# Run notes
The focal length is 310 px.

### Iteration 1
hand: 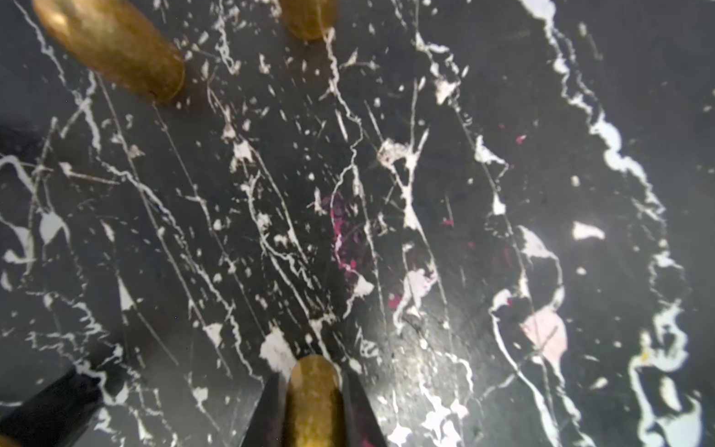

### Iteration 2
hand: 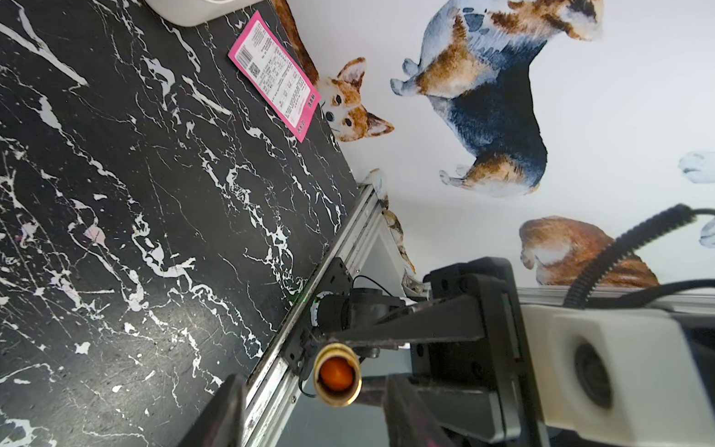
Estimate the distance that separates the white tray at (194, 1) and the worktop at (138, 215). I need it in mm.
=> Approximately 221 millimetres
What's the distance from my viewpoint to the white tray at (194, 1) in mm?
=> Approximately 300 millimetres
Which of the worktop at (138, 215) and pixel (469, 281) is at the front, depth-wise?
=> Pixel (469, 281)
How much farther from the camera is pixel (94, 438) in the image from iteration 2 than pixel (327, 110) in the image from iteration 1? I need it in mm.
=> 159 millimetres
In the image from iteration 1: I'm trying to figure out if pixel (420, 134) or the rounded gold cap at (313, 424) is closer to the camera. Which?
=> The rounded gold cap at (313, 424)
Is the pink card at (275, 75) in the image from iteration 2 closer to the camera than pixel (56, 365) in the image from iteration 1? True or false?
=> False
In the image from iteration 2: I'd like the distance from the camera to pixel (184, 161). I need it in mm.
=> Approximately 347 millimetres
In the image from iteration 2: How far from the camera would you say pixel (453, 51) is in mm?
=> Approximately 494 millimetres
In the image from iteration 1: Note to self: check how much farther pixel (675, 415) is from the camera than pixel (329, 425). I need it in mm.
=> Approximately 51 millimetres
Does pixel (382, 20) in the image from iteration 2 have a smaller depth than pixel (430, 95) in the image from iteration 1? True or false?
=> False
